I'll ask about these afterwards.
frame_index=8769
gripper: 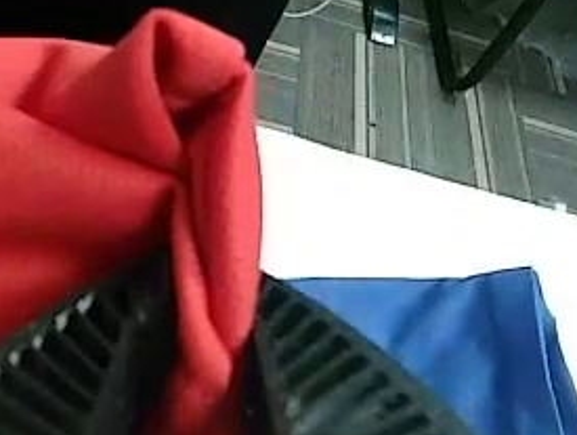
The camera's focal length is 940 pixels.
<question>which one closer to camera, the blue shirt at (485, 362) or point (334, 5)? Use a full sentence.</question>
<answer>Between the blue shirt at (485, 362) and point (334, 5), the one closer to the camera is the blue shirt at (485, 362).</answer>
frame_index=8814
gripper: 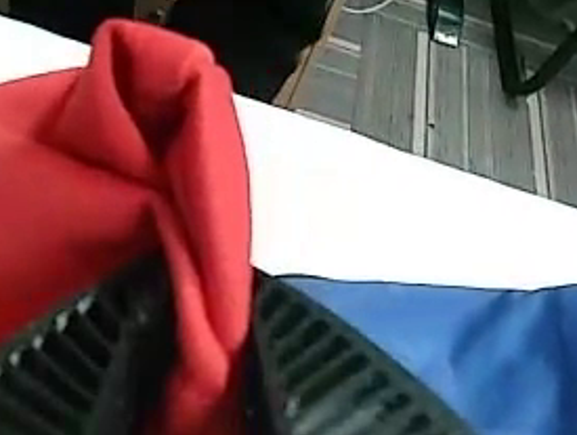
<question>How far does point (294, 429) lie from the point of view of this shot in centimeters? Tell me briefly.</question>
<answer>Point (294, 429) is at a depth of 10.1 centimeters.</answer>
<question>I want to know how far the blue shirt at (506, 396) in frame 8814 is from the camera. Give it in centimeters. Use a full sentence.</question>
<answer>The blue shirt at (506, 396) in frame 8814 appears at a camera distance of 40.8 centimeters.</answer>
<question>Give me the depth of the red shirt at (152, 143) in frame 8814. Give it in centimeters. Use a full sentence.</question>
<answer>The scene depth at the red shirt at (152, 143) in frame 8814 is 13.9 centimeters.</answer>
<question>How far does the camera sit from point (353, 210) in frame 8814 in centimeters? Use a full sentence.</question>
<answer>In camera coordinates, point (353, 210) in frame 8814 has a depth of 52.7 centimeters.</answer>
